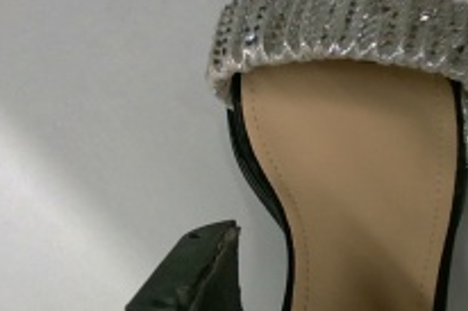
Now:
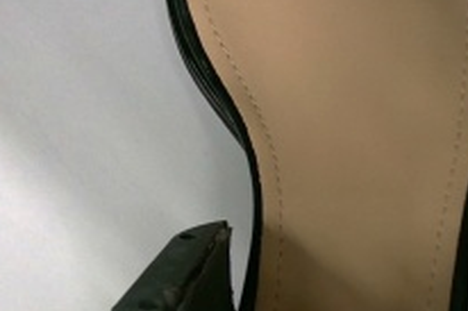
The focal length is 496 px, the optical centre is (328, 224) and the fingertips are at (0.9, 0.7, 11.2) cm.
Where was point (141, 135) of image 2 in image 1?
[202, 216]
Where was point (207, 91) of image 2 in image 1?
[255, 185]
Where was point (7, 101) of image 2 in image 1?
[104, 189]
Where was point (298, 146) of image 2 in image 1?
[318, 208]
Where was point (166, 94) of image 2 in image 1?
[222, 187]
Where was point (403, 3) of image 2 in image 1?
[395, 127]
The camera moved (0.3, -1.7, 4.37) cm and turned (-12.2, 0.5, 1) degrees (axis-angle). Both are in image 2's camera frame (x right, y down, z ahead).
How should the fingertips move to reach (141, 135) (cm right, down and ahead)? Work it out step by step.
Same point in image 1: (202, 216)
Lens distortion: small
Corrected for the turn = (202, 216) rotated by (12.2, -0.5, -1) degrees = (193, 111)
Parallax in x = 193 − 141 = 52 px
Pixels from centre = 193 − 328 = -135 px
Depth = (focal length × move right − pixels from centre × move ahead) / parallax = (496 × 0.3 − (-135) × 4.37) / 52 = (148.8 − (-589.95)) / 52 = 738.75 / 52 = 14.2 cm
Right of the camera = (x − centre x) × depth / focal length = (141 − 328) × 14.2 / 496 = -5.4 cm
Down from the camera = (y − centre y) × depth / focal length = (135 − 224) × 14.2 / 496 = -2.5 cm
From the fingertips = (right, down, depth) − fingertips = (-5.4, -2.5, 14.2) − (0.9, 0.7, 11.2) = (-6.3, -3.2, 3.0) cm
Is that point where the fingertips would close? no
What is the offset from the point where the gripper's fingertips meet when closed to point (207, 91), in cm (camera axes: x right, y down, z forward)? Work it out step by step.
Same point in image 1: (255, 185)
Lens distortion: small
Corrected for the turn = (255, 185) rotated by (12.2, -0.5, -1) degrees = (246, 77)
Parallax in x = 246 − 207 = 39 px
Pixels from centre = 246 − 328 = -82 px
Depth = (focal length × move right − pixels from centre × move ahead) / parallax = (496 × 0.3 − (-82) × 4.37) / 39 = (148.8 − (-358.34)) / 39 = 507.14 / 39 = 13.0 cm
Right of the camera = (x − centre x) × depth / focal length = (207 − 328) × 13.0 / 496 = -3.2 cm
Down from the camera = (y − centre y) × depth / focal length = (91 − 224) × 13.0 / 496 = -3.5 cm
From the fingertips = (right, down, depth) − fingertips = (-3.2, -3.5, 13.0) − (0.9, 0.7, 11.2) = (-4.1, -4.2, 1.8) cm
Is that point where the fingertips would close? no
